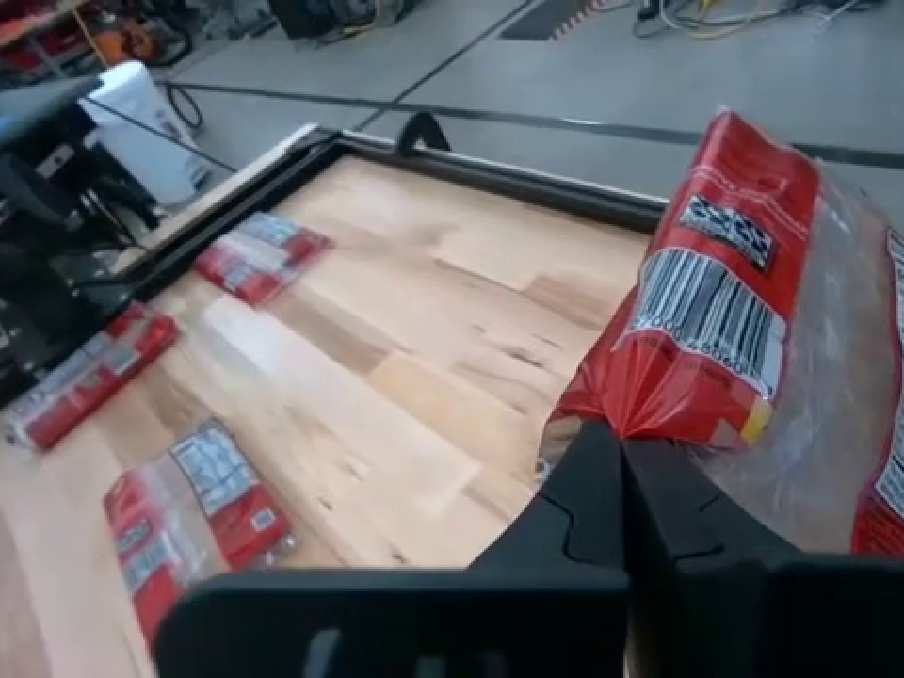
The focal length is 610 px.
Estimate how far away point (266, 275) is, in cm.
62.7
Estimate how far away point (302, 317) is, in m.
0.570
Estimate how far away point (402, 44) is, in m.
3.850
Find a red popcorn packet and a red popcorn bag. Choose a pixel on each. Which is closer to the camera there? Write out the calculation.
Red popcorn packet: pixel (194, 516), depth ≈ 41.2 cm
Red popcorn bag: pixel (129, 345), depth ≈ 61.1 cm
Compare the depths: 41.2 < 61.1
Closer: red popcorn packet
